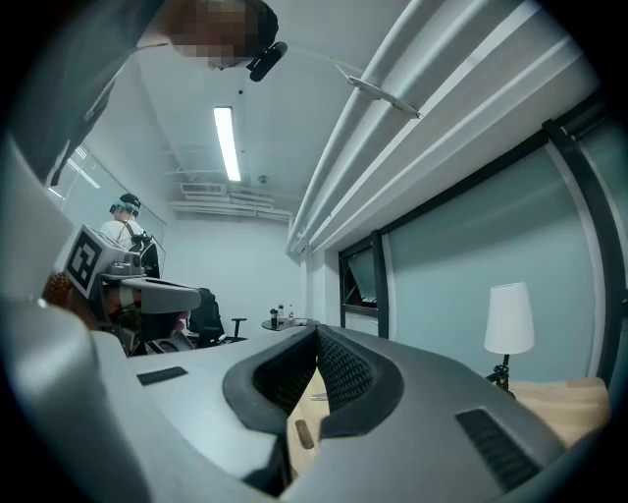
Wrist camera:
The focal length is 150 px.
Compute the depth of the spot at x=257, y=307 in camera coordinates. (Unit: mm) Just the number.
2626
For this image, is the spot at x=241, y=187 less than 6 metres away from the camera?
yes
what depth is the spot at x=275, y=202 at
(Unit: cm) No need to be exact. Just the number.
302
